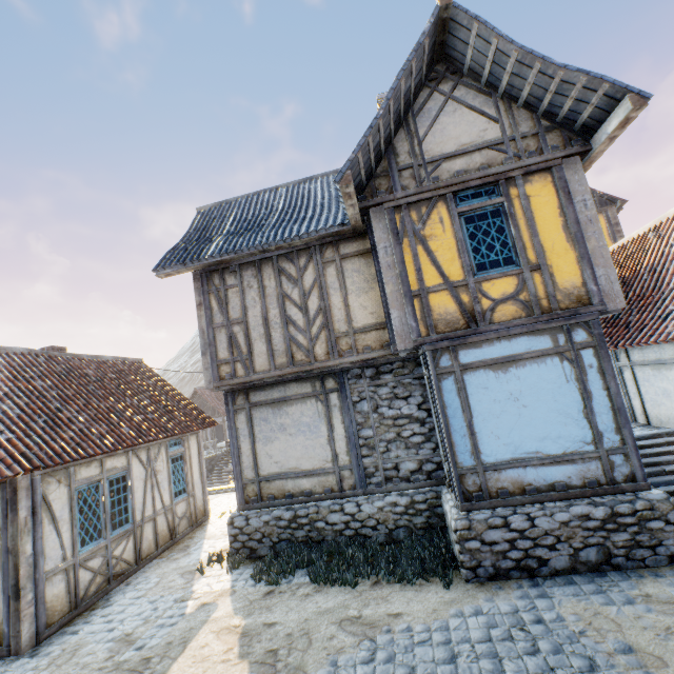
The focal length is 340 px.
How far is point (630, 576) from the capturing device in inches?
197

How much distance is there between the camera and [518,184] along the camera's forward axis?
6.48 m

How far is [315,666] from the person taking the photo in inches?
173

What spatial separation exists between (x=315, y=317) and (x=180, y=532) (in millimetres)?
7683

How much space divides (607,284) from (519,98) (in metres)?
3.95

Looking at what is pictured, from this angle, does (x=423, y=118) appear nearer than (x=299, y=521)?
Yes

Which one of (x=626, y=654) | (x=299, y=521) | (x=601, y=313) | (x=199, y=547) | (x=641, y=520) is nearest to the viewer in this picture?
(x=626, y=654)

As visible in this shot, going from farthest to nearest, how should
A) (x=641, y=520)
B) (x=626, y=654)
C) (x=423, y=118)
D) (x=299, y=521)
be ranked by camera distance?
(x=299, y=521)
(x=423, y=118)
(x=641, y=520)
(x=626, y=654)

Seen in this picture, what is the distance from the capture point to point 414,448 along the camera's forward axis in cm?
766

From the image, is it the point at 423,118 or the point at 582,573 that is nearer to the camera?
the point at 582,573

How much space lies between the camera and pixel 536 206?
642cm

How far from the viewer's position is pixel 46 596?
6.19 meters

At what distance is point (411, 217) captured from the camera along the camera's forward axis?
6820 mm

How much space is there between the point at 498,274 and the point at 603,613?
520 centimetres

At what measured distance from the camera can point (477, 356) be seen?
620 cm

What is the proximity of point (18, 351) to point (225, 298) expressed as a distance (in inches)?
244

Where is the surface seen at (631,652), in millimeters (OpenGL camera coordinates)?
(3318, -3555, -3799)

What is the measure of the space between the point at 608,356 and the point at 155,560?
36.5ft

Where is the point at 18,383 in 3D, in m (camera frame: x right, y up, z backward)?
(-7.62, -1.12, -8.06)

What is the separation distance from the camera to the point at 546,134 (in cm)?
652

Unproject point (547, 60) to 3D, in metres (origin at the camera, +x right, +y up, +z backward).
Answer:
(3.54, 4.66, -5.68)

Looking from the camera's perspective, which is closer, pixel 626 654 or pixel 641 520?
pixel 626 654

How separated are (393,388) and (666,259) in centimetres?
690
